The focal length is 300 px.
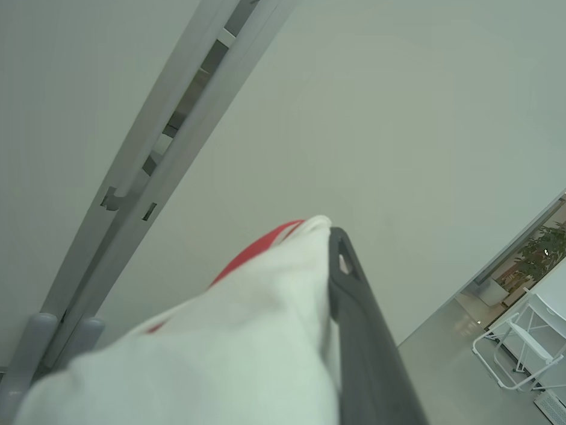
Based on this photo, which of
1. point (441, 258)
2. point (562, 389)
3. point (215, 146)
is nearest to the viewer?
point (215, 146)

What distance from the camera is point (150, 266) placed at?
462 mm

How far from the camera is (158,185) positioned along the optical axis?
0.40 metres

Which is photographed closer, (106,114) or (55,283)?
(106,114)

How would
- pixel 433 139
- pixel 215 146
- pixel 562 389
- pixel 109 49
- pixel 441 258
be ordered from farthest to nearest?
1. pixel 562 389
2. pixel 441 258
3. pixel 433 139
4. pixel 215 146
5. pixel 109 49

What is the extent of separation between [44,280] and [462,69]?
700mm

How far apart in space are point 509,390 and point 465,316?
0.86 meters

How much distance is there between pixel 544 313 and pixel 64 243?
2811 mm

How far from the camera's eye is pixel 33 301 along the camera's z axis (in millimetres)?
442

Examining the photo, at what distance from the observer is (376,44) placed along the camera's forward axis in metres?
0.38

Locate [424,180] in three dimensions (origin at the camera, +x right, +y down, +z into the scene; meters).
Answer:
(0.280, -0.063, 0.557)

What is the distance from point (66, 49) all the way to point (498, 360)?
298.7 cm

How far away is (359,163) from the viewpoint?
47.7 cm

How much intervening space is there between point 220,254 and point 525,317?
258.8 centimetres

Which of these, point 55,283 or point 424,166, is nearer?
point 55,283

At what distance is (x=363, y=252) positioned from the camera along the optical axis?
602 mm

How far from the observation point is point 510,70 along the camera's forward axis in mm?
486

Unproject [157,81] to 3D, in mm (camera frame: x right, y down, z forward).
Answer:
(-138, -145, 339)

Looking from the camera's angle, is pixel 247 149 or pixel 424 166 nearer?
pixel 247 149

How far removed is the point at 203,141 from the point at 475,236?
2.387ft

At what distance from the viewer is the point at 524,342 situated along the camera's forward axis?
200.1cm

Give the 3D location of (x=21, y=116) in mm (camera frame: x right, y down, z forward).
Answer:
(-270, -100, 322)

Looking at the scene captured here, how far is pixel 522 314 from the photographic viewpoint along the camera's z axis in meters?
2.05
